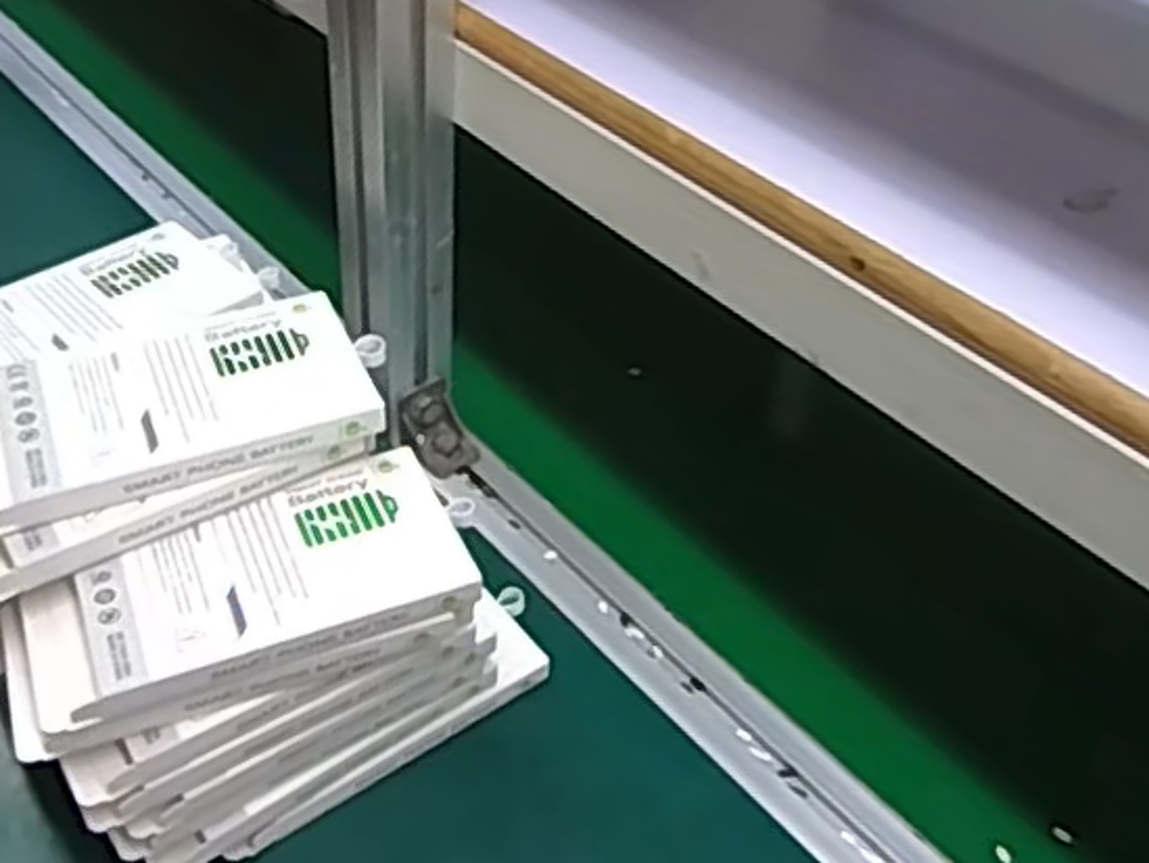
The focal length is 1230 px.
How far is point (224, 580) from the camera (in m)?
0.431
